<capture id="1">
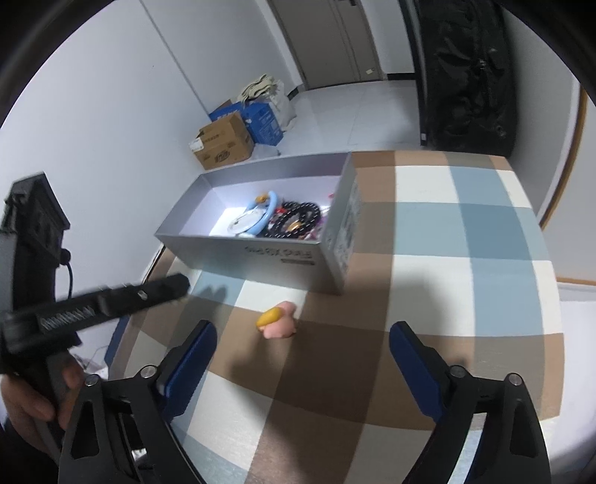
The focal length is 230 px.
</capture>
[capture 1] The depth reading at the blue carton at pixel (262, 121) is 1123 mm.
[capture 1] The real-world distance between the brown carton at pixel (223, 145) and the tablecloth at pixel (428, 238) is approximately 1065 mm.
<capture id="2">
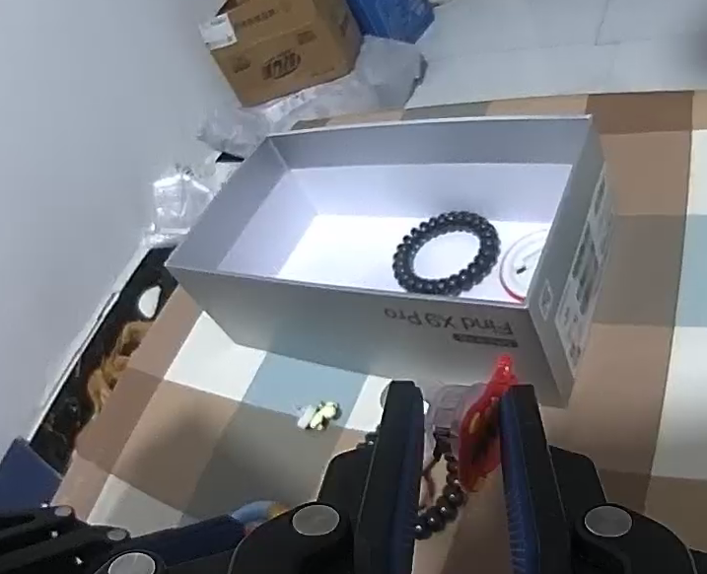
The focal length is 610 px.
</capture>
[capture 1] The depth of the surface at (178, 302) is 217 mm.
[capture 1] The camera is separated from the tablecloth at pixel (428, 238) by 167 mm.
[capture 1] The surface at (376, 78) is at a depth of 1663 mm.
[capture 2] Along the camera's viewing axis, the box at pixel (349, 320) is 228 mm out.
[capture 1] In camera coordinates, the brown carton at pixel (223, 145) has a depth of 955 mm.
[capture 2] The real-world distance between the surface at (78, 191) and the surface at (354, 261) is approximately 890 mm.
